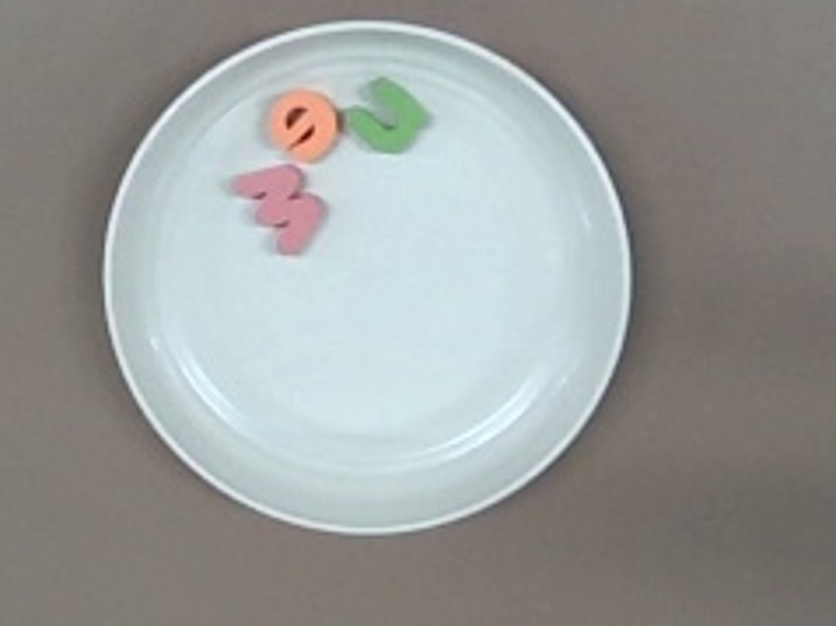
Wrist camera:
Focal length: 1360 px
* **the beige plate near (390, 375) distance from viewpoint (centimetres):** 54.1
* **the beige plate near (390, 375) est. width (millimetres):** 200
